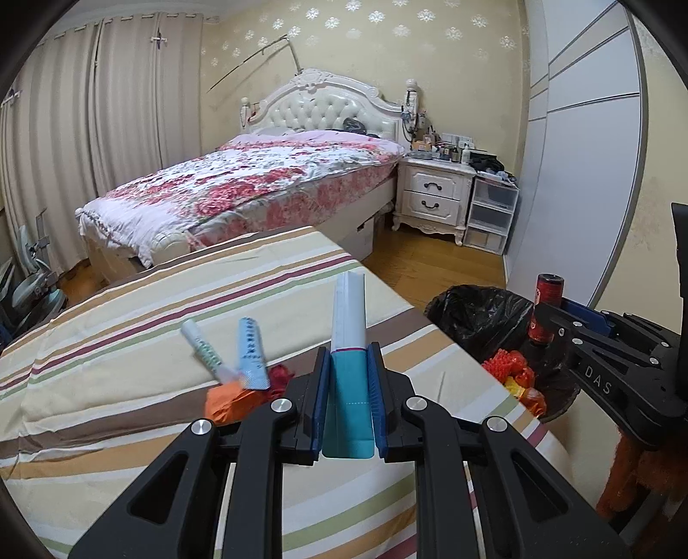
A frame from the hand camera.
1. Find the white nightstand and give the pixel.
(434, 193)
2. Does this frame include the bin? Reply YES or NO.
YES
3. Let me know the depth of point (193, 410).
0.175 m
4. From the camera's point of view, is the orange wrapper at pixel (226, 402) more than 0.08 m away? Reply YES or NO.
YES
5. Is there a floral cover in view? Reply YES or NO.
YES
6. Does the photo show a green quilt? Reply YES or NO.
NO
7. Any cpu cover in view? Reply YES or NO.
NO
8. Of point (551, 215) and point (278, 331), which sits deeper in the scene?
Point (551, 215)
